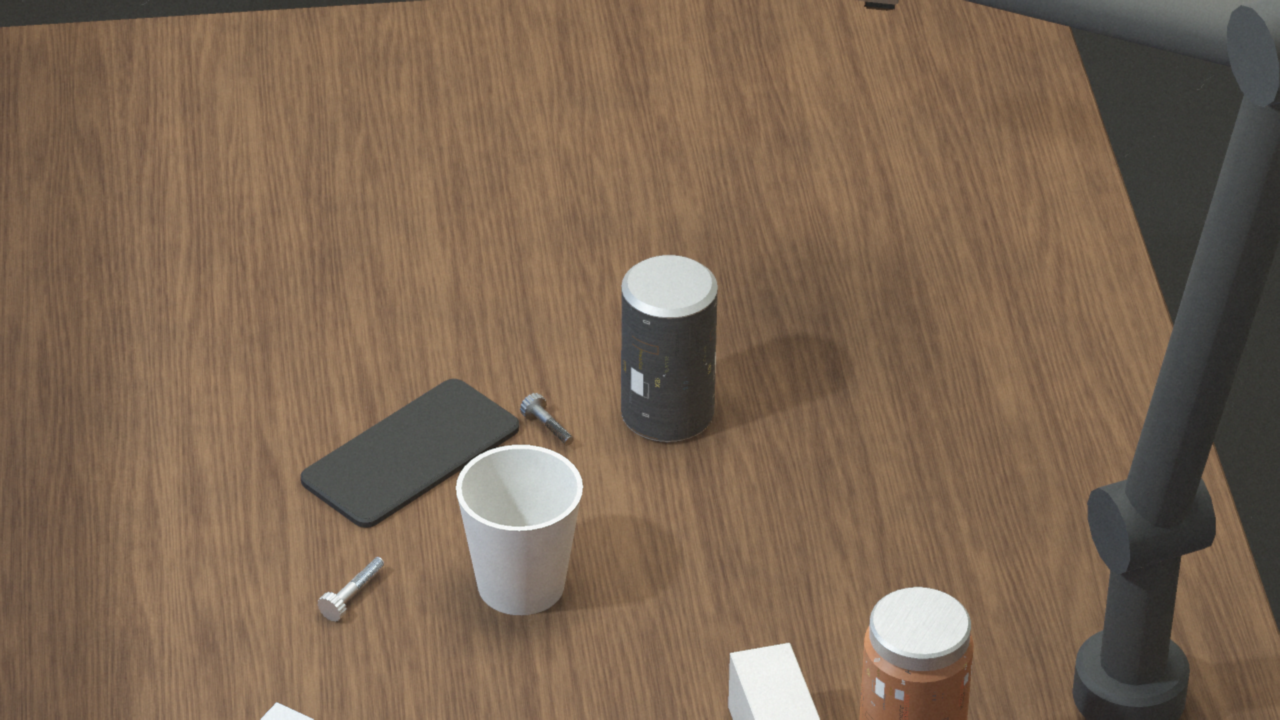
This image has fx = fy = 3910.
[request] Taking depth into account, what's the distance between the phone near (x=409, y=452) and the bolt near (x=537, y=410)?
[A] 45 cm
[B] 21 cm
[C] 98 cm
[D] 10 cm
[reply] [D] 10 cm
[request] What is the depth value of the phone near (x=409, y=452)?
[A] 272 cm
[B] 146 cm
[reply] [A] 272 cm
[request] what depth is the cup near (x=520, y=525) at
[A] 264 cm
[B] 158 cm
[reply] [A] 264 cm
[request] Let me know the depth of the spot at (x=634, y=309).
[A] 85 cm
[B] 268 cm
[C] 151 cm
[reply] [B] 268 cm
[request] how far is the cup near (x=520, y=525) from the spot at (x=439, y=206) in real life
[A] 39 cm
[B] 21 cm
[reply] [A] 39 cm
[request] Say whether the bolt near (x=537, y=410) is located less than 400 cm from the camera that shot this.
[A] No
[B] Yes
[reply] [B] Yes
